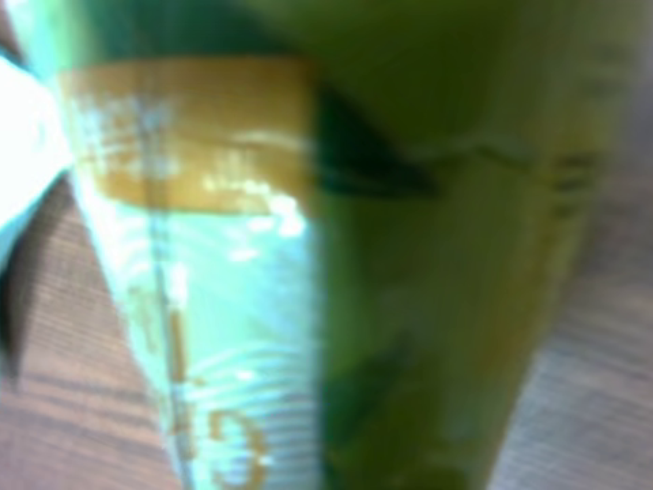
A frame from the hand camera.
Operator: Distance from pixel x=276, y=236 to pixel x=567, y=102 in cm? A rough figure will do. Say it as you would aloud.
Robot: Five centimetres.
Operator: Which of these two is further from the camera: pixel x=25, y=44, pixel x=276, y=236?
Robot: Pixel x=25, y=44.
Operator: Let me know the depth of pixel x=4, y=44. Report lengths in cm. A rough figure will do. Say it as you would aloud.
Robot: Ten centimetres.
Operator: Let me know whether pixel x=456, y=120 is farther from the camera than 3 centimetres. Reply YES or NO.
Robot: YES.
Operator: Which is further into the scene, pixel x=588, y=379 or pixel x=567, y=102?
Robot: Pixel x=588, y=379.
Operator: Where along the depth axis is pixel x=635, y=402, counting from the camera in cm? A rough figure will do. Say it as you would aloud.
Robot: Nine centimetres.
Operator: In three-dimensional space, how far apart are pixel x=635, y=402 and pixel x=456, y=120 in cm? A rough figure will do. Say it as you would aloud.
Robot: Seven centimetres.
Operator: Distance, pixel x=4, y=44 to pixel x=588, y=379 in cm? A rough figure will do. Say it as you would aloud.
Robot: Fifteen centimetres.
